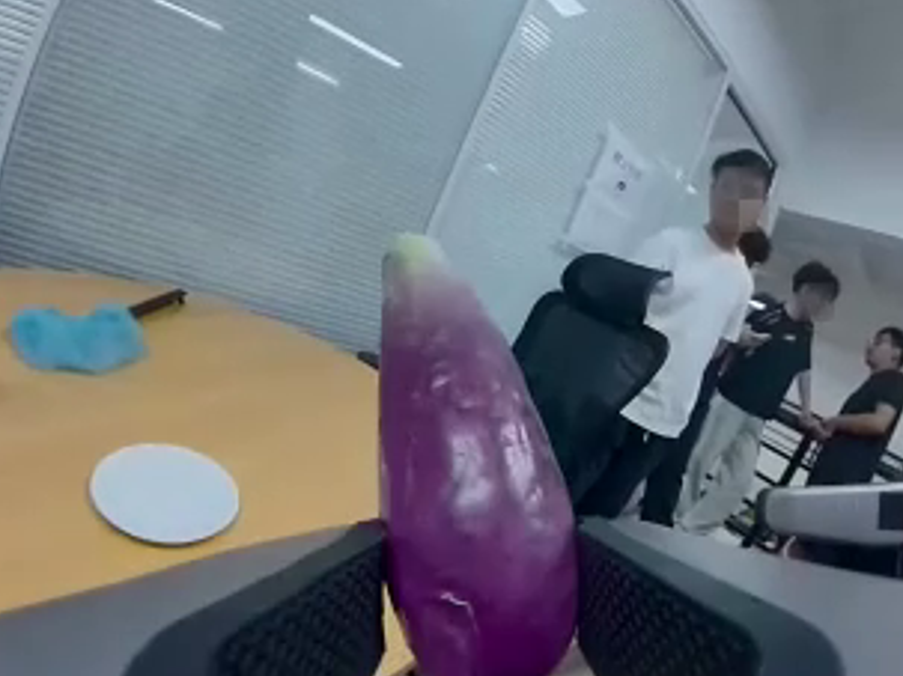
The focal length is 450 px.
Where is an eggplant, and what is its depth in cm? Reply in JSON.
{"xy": [466, 483], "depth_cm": 10.4}
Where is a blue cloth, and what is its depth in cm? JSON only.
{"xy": [73, 332], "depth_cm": 51.3}
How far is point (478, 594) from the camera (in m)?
0.09
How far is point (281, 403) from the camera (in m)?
0.69
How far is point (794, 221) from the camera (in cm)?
240.7
